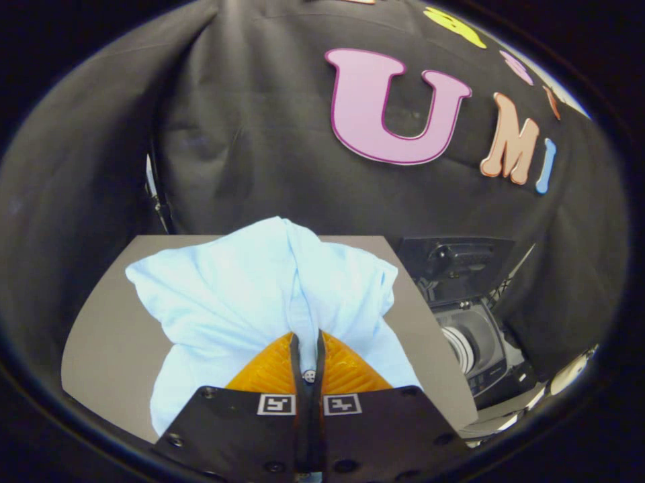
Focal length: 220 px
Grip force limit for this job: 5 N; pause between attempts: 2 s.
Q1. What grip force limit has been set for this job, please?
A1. 5 N

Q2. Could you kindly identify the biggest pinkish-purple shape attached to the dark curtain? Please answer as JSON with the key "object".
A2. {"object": "letter U"}

Q3. Compute the depth of point (242, 179) in camera coordinates. [m] Return JSON.
A3. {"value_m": 0.39}

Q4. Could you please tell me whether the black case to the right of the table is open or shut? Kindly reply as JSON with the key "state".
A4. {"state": "open"}

Q5. Which object lies further away from the lens, point (282, 390) or the point at (472, 335)? Return JSON.
A5. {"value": "point at (472, 335)"}

Q6. Camera-to-point (284, 120) range? [m] Return JSON.
A6. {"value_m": 0.34}

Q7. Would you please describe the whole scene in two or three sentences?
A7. A gripper with orange pads reaches over a grey table on which a light blue piece of cloth, possibly a garment, is lying. Behind the table hangs a dark curtain decorated with colourful letters, and a black case stands to the right.

